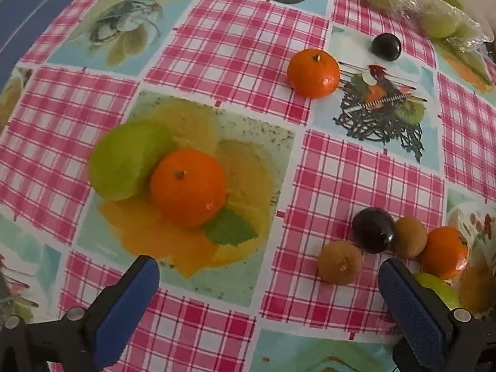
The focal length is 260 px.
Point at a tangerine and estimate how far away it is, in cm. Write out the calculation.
Position in the image: (189, 181)
Edges: (161, 160), (215, 214)
Size in the image = √((215 - 161)² + (214 - 160)²) = 76 px
Physical size ≈ 3.9 cm
Depth = focal length · physical size / size in the image = 260 · 3.9 / 76 = 13.3 cm
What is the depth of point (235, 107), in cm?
17.4
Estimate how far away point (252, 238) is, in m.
0.150
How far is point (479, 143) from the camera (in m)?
0.203
